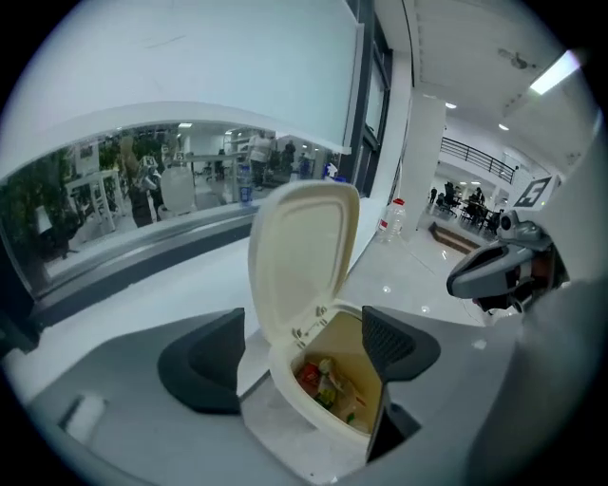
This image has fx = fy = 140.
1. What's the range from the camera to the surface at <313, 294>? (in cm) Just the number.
23.2
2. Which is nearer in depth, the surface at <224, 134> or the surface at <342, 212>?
surface at <342, 212>
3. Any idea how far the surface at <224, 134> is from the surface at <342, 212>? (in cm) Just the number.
50.9
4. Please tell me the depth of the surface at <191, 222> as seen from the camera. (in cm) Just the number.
43.1
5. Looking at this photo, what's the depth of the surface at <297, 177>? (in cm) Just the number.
80.6
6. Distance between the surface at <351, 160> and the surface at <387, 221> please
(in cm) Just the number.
78.7
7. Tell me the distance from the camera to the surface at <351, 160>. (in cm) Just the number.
95.1
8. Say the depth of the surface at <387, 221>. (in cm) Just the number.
138.0
